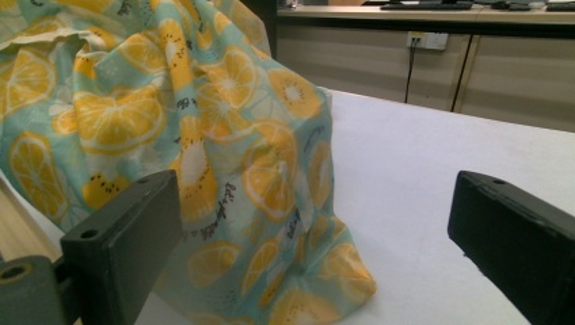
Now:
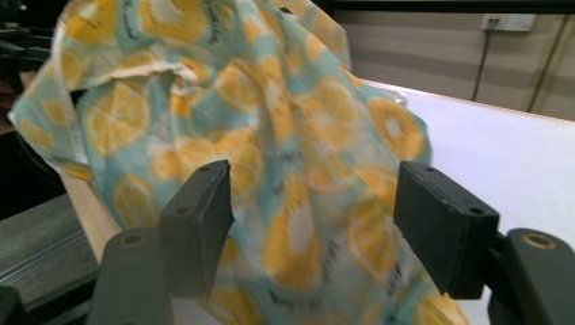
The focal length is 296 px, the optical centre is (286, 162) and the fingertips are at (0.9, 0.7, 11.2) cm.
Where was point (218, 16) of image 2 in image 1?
out of view
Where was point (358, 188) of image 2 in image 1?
[254, 138]
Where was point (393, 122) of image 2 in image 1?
[293, 89]
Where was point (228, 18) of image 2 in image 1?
out of view
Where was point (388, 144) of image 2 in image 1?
[287, 103]
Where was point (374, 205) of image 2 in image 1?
[269, 151]
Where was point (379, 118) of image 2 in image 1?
[278, 84]
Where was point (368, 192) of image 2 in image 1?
[263, 141]
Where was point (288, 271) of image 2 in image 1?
[180, 202]
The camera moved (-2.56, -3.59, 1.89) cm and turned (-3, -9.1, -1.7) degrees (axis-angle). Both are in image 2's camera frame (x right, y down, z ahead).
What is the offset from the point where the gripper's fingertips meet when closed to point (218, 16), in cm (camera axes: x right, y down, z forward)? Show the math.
Same point in image 1: out of view, so can't triangulate
Estimated depth ~ 17.8 cm
Right of the camera = (x - centre x) * depth / focal length = (218 - 286) * 17.8 / 296 = -4.1 cm
Down from the camera = (y - centre y) * depth / focal length = (16 - 162) * 17.8 / 296 = -8.8 cm
Offset = (right, down, depth) - fingertips = (-4.1, -8.8, 17.8) - (0.9, 0.7, 11.2) = (-5.0, -9.5, 6.6) cm
Between the fingers? no
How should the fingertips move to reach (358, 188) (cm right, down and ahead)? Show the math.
Same point in image 1: (254, 138)
Lens distortion: small
With the camera's turn undone = (254, 138) rotated by (3, 9.1, 1.7) degrees = (302, 122)
Disparity in y = 122 - 188 = -66 px
Pixels from centre = 122 - 162 = -40 px
Depth = (focal length * move down - pixels from centre * move ahead) / disparity = (296 * (-3.59) - (-40) * 1.89) / (-66) = (-1062.64 - (-75.6)) / (-66) = -987.04 / (-66) = 15.0 cm
Right of the camera = (x - centre x) * depth / focal length = (358 - 286) * 15.0 / 296 = 3.6 cm
Down from the camera = (y - centre y) * depth / focal length = (188 - 162) * 15.0 / 296 = 1.3 cm
Offset = (right, down, depth) - fingertips = (3.6, 1.3, 15.0) - (0.9, 0.7, 11.2) = (2.7, 0.6, 3.8) cm
Between the fingers? no
